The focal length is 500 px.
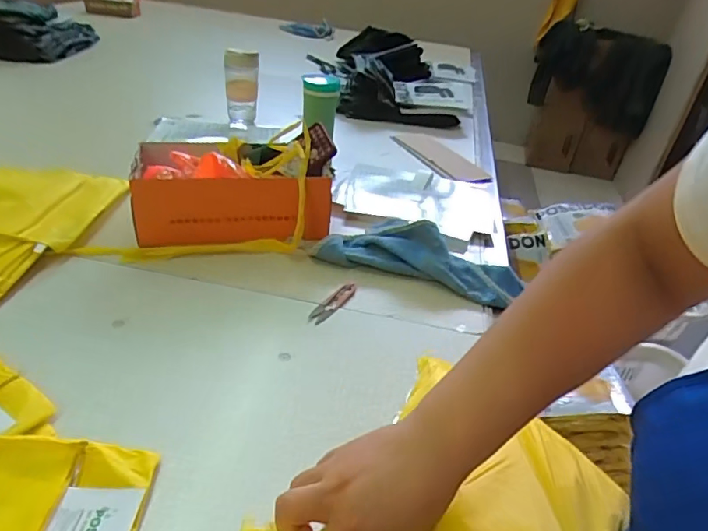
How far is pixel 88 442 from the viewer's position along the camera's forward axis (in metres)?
0.475

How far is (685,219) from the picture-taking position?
0.943 ft

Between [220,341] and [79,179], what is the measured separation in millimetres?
467

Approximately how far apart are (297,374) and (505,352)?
30.2 cm

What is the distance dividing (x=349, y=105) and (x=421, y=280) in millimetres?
909

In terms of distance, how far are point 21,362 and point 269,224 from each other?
1.278ft

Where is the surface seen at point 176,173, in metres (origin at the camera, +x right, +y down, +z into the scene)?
(-0.272, -0.141, 0.767)

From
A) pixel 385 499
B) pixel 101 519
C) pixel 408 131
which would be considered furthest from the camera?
pixel 408 131

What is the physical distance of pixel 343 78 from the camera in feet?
6.234

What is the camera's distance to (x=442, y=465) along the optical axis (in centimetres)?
33.7

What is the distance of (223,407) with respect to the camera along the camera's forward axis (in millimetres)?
542

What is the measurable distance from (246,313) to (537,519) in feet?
1.425

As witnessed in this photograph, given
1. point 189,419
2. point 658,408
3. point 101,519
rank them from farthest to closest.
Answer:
point 189,419 → point 101,519 → point 658,408

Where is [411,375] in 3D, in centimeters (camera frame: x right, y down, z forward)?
(7.2, 13.7, 62.3)

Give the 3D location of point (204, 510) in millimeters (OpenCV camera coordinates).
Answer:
(-134, 220, 449)

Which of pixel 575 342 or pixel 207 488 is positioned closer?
pixel 575 342

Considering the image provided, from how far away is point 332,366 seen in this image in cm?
61.6

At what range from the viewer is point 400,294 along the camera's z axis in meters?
0.757

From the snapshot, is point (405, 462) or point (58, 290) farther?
point (58, 290)

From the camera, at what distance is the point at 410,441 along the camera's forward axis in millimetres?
342

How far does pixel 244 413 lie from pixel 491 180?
0.913 meters

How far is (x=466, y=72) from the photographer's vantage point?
239.3cm
